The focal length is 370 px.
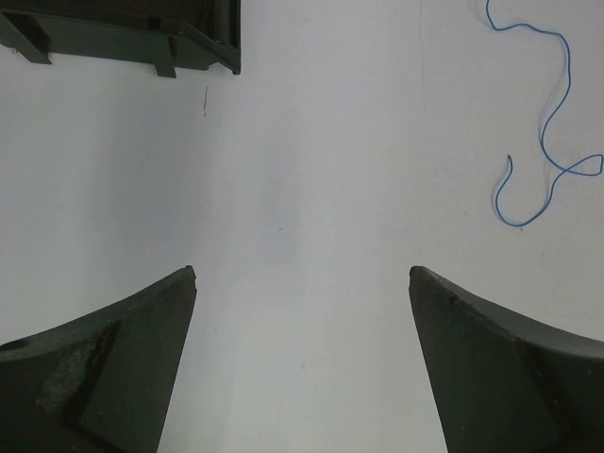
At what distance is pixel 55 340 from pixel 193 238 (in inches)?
9.18

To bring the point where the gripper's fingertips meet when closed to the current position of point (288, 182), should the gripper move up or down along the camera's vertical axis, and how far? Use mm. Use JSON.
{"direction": "up", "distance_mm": 59}

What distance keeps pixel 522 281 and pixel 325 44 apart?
0.314 m

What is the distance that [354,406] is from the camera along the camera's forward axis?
1.132 feet

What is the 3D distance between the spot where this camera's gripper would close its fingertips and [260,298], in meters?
0.181

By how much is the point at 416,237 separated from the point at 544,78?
0.227m

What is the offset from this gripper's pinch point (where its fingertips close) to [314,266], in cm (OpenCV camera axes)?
(1.0, 1.6, 18.4)

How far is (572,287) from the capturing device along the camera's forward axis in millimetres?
406

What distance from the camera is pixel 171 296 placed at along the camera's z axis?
122 mm

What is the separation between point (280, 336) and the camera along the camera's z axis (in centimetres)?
32.6

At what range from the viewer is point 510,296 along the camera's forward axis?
15.20 inches

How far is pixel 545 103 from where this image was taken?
1.285 feet

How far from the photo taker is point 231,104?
0.313m

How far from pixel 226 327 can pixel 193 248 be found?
0.073 m

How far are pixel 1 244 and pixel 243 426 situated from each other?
240 mm

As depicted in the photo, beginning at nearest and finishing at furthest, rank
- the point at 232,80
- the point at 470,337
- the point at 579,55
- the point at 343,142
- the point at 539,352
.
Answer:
the point at 539,352, the point at 470,337, the point at 232,80, the point at 343,142, the point at 579,55

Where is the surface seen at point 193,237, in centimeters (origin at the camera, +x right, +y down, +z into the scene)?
(-9.3, 0.6, 30.7)

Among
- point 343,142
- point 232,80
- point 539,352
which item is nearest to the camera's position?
point 539,352

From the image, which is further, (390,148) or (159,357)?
(390,148)

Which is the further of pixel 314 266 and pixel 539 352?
pixel 314 266

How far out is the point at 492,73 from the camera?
375 mm

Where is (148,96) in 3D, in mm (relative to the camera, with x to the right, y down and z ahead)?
(-127, -108, 297)

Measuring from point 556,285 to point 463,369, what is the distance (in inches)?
15.03

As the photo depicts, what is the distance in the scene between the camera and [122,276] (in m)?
0.294

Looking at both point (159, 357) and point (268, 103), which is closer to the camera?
point (159, 357)

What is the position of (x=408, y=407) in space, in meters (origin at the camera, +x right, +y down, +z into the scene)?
(0.101, 0.174, 0.359)

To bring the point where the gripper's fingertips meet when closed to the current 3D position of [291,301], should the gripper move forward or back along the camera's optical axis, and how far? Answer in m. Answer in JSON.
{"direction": "forward", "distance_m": 0.179}
